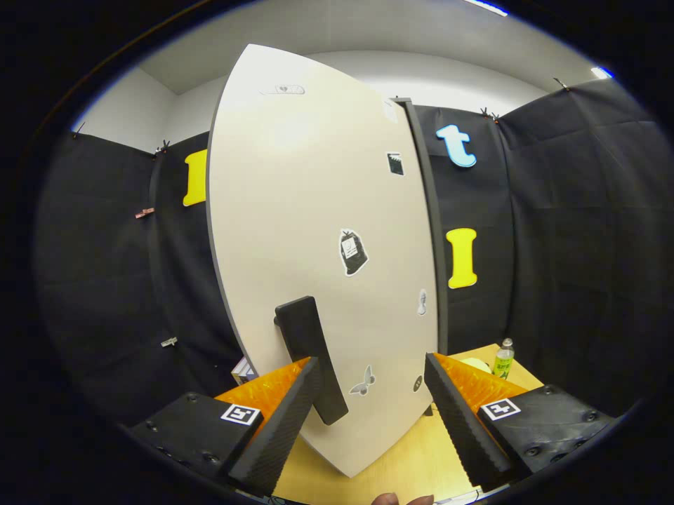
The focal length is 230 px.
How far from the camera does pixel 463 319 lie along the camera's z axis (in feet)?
2.944

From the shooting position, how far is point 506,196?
2.693ft

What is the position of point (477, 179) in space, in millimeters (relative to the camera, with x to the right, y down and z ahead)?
(600, -379, 830)

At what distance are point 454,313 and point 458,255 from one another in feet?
0.997

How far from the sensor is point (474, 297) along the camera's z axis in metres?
0.884

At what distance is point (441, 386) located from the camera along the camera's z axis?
0.096 meters

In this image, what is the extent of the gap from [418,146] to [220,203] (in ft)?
1.255

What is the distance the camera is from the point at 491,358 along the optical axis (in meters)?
0.647

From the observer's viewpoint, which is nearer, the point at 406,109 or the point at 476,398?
the point at 476,398

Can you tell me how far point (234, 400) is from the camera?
8.5 cm

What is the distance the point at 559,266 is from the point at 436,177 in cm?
69.7

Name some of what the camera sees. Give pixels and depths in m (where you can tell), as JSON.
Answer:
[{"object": "small bottle", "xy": [503, 358], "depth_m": 0.479}, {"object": "big cabinet door", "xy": [323, 246]}]

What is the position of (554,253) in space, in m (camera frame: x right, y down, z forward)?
(0.895, -0.008, 0.641)

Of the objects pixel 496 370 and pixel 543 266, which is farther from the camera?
pixel 543 266

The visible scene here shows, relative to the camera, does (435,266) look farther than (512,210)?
No

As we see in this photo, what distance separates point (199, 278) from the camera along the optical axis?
860 millimetres

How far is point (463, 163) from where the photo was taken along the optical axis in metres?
0.820

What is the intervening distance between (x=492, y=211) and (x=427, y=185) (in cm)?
69.2
